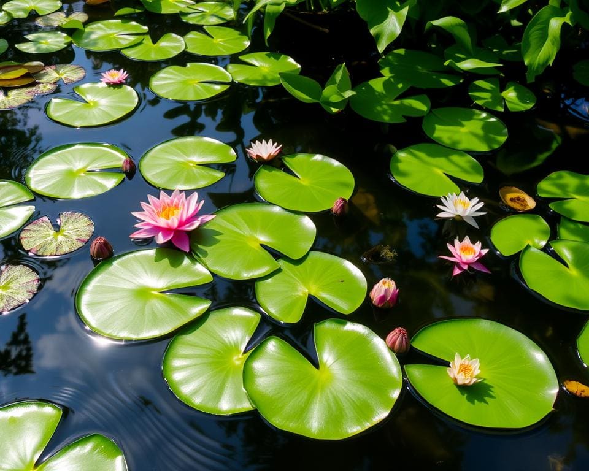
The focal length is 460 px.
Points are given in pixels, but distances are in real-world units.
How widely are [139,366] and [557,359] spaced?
1522mm

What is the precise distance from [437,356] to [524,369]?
298 millimetres

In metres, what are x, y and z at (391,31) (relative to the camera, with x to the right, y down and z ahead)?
(0.58, -1.22, 2.74)

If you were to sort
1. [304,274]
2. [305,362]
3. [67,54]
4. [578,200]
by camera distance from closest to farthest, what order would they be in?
[305,362]
[304,274]
[578,200]
[67,54]

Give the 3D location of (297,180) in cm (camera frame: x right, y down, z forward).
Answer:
(2, -29, 239)

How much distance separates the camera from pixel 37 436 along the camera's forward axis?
1391 mm

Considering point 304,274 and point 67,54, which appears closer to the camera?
point 304,274

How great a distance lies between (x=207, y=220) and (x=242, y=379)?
0.77 m

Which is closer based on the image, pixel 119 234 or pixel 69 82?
pixel 119 234

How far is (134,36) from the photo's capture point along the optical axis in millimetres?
3840

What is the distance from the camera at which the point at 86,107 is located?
2908 millimetres

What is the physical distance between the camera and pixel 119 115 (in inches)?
112

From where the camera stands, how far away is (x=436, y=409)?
1.53m

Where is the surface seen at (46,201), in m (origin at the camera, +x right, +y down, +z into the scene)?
(-1.21, -0.17, 2.24)

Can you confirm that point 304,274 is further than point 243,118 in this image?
No

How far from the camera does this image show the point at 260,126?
290 cm

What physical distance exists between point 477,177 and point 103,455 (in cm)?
213

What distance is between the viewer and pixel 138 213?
1.98 meters

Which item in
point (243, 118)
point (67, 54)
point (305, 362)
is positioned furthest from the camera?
point (67, 54)

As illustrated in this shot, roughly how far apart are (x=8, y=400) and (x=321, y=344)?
41.7 inches

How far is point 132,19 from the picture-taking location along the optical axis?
13.6 ft

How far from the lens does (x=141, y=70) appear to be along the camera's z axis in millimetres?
3422

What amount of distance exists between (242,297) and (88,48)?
289cm
